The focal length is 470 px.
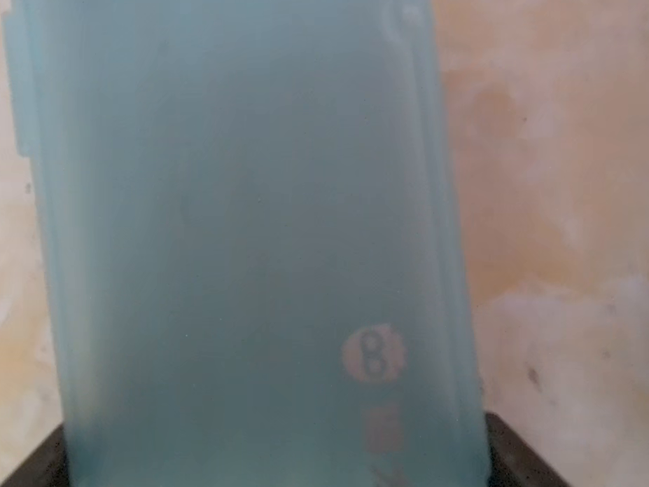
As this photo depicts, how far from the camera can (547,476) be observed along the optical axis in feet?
0.28

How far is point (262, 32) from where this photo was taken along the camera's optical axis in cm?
8.2

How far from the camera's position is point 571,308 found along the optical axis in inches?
4.06

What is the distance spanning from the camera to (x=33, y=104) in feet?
0.28

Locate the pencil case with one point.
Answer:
(236, 143)

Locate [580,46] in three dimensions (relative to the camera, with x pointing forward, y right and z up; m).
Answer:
(0.099, 0.052, 0.038)

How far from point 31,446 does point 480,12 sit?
12.8 centimetres

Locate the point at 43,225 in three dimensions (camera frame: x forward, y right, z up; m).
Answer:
(0.091, -0.058, 0.003)

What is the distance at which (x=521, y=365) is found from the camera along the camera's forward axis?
0.10 meters

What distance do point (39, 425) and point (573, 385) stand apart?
0.11 m

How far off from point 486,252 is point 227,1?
69 millimetres

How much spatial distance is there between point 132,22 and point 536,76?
8.1cm

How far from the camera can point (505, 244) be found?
10.1 centimetres

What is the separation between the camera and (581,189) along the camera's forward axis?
0.10 metres

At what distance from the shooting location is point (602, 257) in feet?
0.34

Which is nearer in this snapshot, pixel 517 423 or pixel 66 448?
pixel 66 448

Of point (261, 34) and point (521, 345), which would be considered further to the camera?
point (521, 345)
